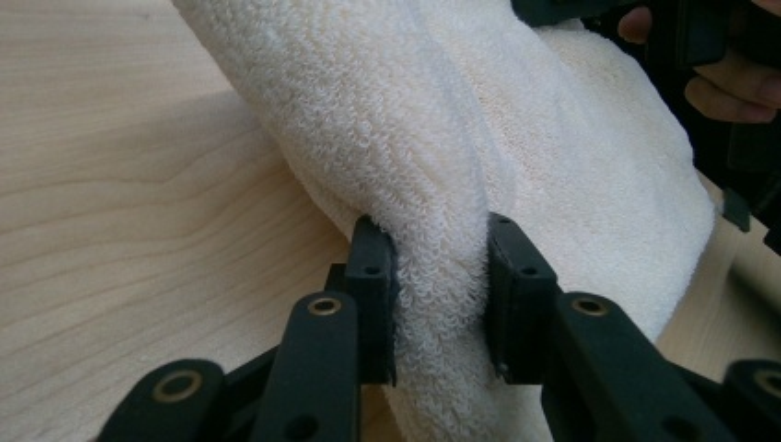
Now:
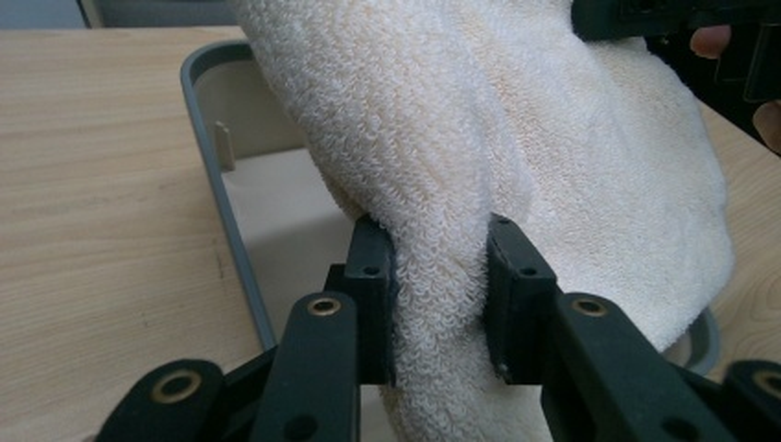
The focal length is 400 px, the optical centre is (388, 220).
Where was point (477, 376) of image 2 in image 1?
moved
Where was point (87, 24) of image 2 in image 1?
out of view
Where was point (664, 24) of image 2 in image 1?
moved
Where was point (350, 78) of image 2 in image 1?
moved
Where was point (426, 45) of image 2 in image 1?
moved
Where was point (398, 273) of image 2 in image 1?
moved
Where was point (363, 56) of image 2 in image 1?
moved
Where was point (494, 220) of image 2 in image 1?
moved
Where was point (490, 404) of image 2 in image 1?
moved
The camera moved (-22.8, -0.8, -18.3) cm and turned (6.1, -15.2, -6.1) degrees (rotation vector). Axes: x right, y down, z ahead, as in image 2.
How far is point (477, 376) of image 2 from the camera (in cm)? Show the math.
Same point in image 1: it moved, so can't triangulate
Depth by eye ≈ 8.3 cm
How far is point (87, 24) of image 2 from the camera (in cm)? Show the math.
Same point in image 1: out of view, so can't triangulate
Depth by eye ≈ 110.3 cm
